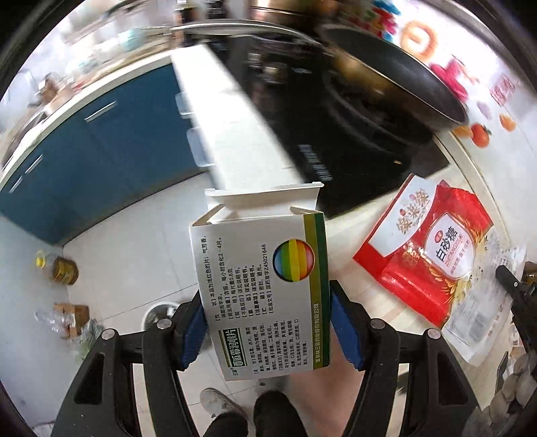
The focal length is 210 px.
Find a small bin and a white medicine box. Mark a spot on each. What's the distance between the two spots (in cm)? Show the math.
Small bin: pixel (158, 313), depth ≈ 75.5 cm
White medicine box: pixel (262, 286), depth ≈ 9.3 cm
Gap across the image ≈ 59.5 cm
Depth gap = 75.5 - 9.3 = 66.2 cm
Distance = √(gap across the image² + depth gap²) = √(59.5² + 66.2²) = 89.0 cm
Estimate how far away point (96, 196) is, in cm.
82.7
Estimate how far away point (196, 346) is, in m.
0.074
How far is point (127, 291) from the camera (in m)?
0.881
